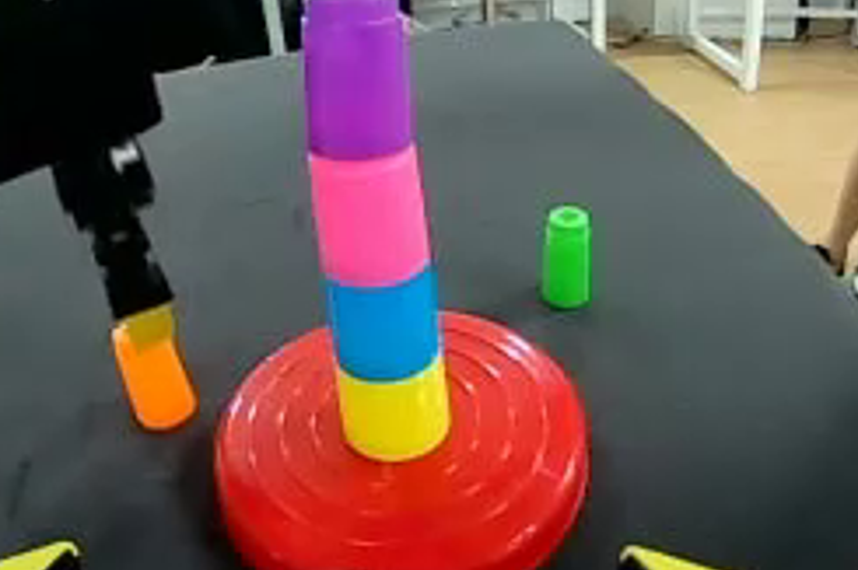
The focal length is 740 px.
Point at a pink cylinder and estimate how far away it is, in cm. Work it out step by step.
Position in the image: (369, 218)
Opposite edges: (318, 223), (422, 213)
Apparent size = sqrt((422 - 318)^2 + (223 - 213)^2) = 104 px
Actual size ≈ 3.6 cm
Depth = focal length * actual size / apparent size = 740 * 3.6 / 104 = 25.6 cm
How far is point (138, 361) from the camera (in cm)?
35.5
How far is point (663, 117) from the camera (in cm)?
60.8
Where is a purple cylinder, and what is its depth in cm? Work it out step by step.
Position in the image: (355, 26)
Opposite edges: (306, 76), (404, 68)
Apparent size = sqrt((404 - 306)^2 + (76 - 68)^2) = 98 px
Actual size ≈ 3.1 cm
Depth = focal length * actual size / apparent size = 740 * 3.1 / 98 = 23.4 cm
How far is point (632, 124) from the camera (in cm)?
60.3
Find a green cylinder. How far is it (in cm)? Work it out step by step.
Position in the image: (565, 281)
Opposite edges: (565, 208), (565, 305)
Apparent size = 305 - 208 = 97 px
Actual size ≈ 5.5 cm
Depth = focal length * actual size / apparent size = 740 * 5.5 / 97 = 42.0 cm
